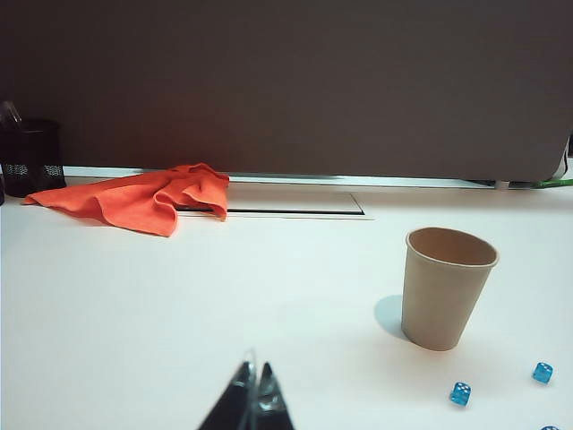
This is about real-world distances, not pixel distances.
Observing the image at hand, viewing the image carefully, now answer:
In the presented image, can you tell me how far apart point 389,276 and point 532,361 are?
0.532 ft

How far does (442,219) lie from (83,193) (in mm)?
541

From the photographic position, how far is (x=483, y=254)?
36.1cm

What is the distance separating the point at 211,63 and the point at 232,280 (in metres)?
0.361

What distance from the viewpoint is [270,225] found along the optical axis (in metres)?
0.578

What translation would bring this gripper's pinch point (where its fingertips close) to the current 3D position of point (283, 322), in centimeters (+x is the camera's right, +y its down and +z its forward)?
(-0.1, 6.3, 28.9)

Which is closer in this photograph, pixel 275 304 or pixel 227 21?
pixel 275 304

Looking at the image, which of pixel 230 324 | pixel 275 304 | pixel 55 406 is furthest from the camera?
pixel 275 304

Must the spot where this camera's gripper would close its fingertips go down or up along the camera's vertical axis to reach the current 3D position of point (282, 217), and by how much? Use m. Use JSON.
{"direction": "up", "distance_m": 0.036}

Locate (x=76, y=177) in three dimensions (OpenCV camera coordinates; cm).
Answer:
(-36.5, -6.4, 68.5)

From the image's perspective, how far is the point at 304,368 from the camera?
13.14 inches

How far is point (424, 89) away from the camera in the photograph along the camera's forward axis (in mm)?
680

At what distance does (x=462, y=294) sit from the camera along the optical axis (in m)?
0.335

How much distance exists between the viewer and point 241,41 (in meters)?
0.616

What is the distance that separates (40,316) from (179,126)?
38.2cm

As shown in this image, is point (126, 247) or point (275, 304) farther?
point (126, 247)

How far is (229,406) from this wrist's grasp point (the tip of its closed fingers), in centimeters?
1.4

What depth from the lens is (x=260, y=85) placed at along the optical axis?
2.128 ft

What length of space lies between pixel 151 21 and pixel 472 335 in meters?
0.581

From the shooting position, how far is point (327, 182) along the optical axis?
766 mm

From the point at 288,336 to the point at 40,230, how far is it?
1.176 feet

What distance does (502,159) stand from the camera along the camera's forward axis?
2.483ft

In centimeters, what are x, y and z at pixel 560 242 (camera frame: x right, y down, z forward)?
(38.9, 3.8, 59.8)

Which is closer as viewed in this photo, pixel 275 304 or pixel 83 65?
pixel 275 304

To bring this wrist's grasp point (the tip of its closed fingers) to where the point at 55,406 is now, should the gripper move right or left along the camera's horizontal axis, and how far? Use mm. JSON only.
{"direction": "left", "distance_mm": 157}

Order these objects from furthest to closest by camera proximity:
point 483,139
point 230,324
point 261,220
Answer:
point 483,139
point 261,220
point 230,324

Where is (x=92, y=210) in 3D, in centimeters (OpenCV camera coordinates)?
(-27.1, -0.8, 54.9)
